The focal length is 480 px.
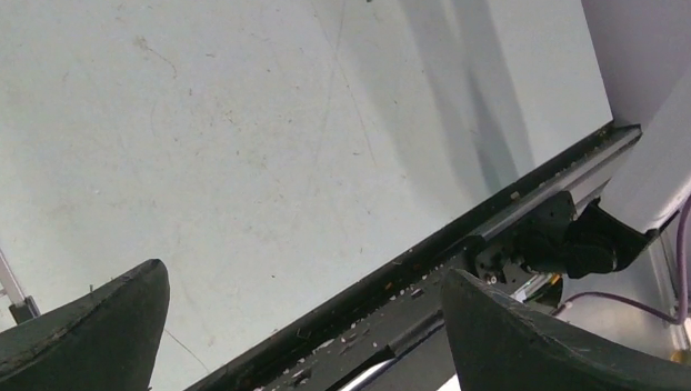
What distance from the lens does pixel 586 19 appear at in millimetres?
710

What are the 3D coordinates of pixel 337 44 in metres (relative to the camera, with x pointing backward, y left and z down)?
(-0.474, 0.009, -0.146)

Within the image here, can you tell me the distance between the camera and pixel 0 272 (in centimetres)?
25.6

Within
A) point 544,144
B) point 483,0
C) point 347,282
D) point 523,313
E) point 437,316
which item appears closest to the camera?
point 523,313

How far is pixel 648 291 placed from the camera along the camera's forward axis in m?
0.74

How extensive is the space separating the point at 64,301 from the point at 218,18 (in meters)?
0.26

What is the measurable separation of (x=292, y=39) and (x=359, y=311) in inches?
10.54

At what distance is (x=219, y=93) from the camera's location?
40.4cm

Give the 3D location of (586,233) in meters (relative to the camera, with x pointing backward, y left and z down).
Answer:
(-0.499, -0.241, 0.039)

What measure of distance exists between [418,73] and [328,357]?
310mm

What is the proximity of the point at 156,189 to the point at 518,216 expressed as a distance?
0.42 meters

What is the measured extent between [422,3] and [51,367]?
1.753ft

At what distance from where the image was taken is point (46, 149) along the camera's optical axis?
1.078 ft

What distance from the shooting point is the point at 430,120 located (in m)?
0.53

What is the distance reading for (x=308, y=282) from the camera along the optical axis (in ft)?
1.44

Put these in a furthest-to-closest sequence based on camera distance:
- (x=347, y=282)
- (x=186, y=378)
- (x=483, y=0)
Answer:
(x=483, y=0)
(x=347, y=282)
(x=186, y=378)

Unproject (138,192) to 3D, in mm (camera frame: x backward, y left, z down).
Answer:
(-362, 162, -2)

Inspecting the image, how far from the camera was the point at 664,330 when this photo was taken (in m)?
0.77

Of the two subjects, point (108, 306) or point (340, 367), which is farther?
point (340, 367)

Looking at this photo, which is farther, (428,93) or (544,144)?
(544,144)

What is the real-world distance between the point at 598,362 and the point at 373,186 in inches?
16.31

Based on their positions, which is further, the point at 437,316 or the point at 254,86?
the point at 437,316

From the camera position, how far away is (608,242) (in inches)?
18.99
